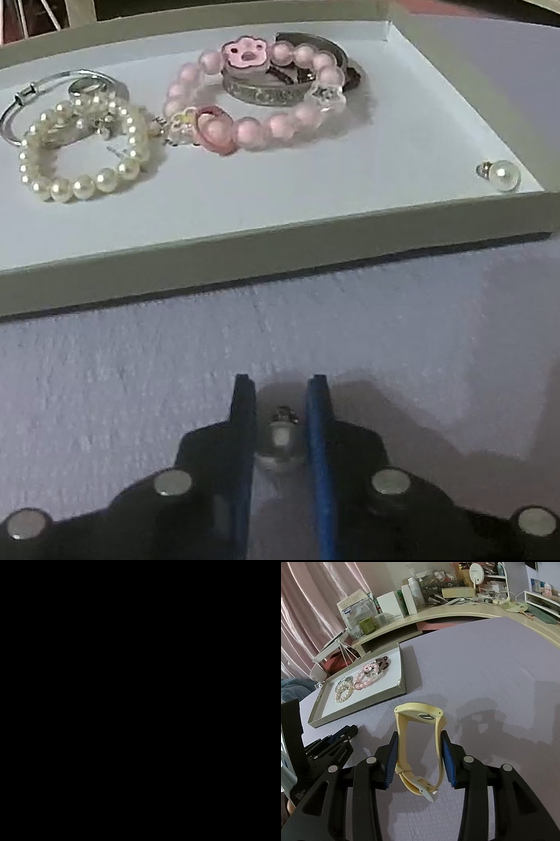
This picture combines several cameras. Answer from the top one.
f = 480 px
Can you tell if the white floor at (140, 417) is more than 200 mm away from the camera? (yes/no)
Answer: no
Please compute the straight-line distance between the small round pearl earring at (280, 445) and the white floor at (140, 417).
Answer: approximately 41 mm
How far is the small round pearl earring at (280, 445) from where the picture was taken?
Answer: approximately 111 mm
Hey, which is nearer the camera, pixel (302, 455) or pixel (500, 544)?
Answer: pixel (500, 544)
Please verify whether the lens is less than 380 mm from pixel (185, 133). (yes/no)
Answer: yes
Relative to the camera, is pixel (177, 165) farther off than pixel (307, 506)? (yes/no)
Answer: yes
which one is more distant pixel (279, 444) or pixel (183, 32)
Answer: pixel (183, 32)
